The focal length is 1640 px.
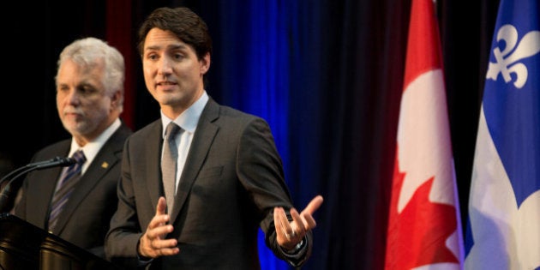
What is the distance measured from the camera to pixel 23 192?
27.0ft

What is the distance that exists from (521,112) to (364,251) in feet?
6.18

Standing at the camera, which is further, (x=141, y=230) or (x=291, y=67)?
(x=291, y=67)

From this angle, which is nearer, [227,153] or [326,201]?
[227,153]

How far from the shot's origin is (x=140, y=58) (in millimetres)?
10404

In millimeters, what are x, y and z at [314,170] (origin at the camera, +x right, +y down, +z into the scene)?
(232, 185, 8588)

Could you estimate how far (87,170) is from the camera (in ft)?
25.8

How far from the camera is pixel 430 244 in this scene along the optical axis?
6830 mm

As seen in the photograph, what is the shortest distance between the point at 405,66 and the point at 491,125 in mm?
750

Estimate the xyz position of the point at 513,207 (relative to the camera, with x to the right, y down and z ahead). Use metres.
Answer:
(0.98, 0.29, 6.58)

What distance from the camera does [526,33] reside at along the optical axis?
22.0 feet

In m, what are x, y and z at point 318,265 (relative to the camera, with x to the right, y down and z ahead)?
(0.25, 0.67, 8.46)

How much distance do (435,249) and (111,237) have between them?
1.35m

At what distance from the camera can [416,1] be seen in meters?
7.35

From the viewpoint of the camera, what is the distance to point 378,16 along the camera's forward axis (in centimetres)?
852

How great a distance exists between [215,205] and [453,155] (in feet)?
6.05

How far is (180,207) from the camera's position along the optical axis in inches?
241

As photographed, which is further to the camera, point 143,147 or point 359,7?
point 359,7

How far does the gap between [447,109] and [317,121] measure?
158 cm

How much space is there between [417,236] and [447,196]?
0.21 meters

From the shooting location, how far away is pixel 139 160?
665 centimetres
